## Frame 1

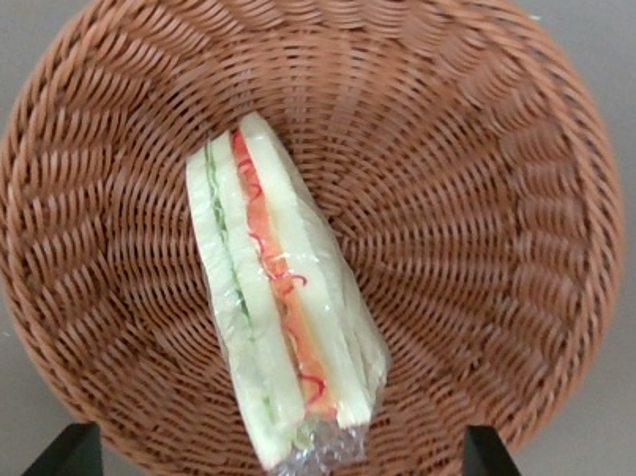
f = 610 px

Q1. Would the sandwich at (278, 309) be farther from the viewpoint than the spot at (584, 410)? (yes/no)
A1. No

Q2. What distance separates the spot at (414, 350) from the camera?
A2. Around 0.342 m

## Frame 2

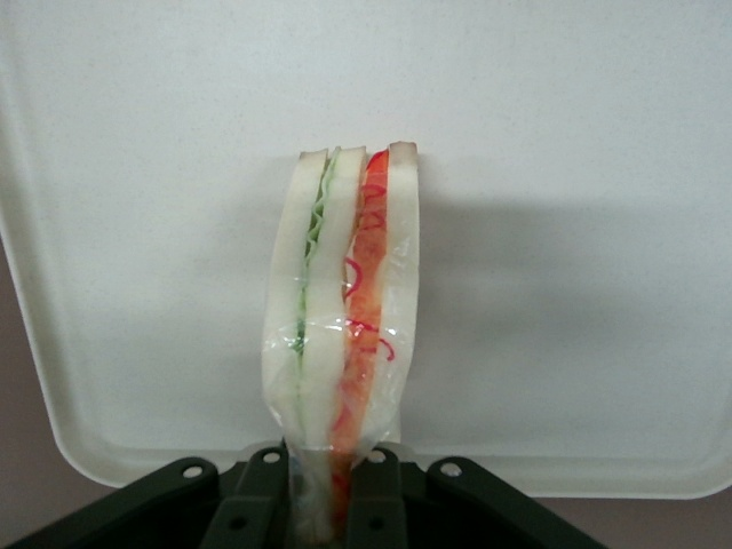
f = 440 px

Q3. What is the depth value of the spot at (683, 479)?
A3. Around 0.251 m

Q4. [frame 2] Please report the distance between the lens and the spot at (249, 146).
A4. Around 0.197 m

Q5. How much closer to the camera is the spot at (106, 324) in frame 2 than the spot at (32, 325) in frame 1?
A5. 0.075 m

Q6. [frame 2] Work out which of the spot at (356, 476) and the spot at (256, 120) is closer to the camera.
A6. The spot at (356, 476)

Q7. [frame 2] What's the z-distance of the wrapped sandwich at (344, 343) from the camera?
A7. Around 0.125 m

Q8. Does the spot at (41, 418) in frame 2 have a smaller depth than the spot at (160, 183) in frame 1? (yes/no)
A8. Yes

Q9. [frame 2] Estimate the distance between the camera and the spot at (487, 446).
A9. Around 0.247 m

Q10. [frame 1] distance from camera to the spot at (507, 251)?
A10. Around 0.319 m

